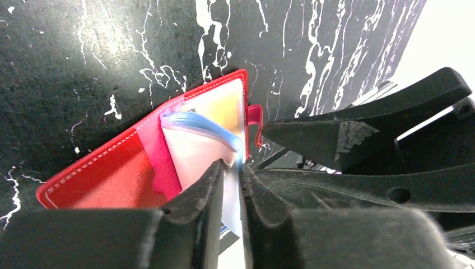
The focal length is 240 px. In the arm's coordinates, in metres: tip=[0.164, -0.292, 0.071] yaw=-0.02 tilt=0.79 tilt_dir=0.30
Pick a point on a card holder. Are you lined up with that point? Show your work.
Card holder: pixel (101, 179)
Spot straight below the gripper: (177, 126)
Error right in the picture ≈ -0.062 m
Error up in the picture ≈ -0.004 m
Picture right, in the arm's axes = (cos(yaw), sin(yaw)) = (cos(-0.02), sin(-0.02)) = (1.000, -0.020)
Picture up, in the arm's axes = (-sin(yaw), cos(yaw)) = (0.020, 1.000)
Move = error right × picture right + error up × picture up = -0.062 × (1.000, -0.020) + (-0.004) × (0.020, 1.000) = (-0.062, -0.003) m
Target = tip + move = (0.164, -0.292) + (-0.062, -0.003) = (0.102, -0.295) m
Length of the move = √((-0.062)² + (-0.003)²) = 0.062 m
Lined up (within 0.02 m)? 0.062 ≥ 0.02, so no
